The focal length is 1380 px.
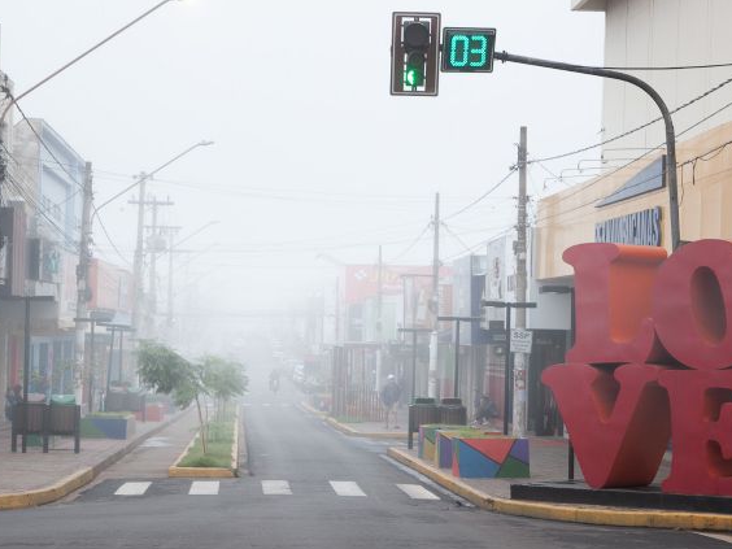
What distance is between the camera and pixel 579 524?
18732 millimetres

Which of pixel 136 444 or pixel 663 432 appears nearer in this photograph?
pixel 663 432

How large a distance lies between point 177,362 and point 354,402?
28210mm

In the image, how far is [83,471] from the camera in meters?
25.0

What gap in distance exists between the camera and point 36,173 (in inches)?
1999

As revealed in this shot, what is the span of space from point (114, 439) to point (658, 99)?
21130 millimetres

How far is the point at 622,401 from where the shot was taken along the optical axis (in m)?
19.9

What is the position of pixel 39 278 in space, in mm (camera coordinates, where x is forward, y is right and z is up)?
(43578, -10266, -123)

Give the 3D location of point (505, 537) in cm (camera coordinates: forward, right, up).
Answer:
(1601, 162, -305)

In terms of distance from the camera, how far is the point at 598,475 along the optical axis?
66.5 ft

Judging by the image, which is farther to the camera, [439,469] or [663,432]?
[439,469]

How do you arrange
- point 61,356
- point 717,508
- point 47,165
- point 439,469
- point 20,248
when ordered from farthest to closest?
point 61,356 → point 47,165 → point 20,248 → point 439,469 → point 717,508

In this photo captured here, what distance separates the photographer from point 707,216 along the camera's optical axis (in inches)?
985

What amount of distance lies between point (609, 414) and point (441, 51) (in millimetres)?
6645

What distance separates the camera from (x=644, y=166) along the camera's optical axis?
29.6m

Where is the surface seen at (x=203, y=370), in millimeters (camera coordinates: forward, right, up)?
(33710, -3967, -2340)

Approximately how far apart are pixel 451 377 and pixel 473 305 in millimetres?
11721

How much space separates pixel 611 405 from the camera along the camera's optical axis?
20.7m

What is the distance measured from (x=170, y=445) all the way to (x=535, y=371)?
13.5 m

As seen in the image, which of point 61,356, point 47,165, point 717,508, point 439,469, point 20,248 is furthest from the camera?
point 61,356

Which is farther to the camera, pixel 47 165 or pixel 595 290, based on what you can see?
pixel 47 165

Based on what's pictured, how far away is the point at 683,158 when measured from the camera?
2662 centimetres

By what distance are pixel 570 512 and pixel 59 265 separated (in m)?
31.9
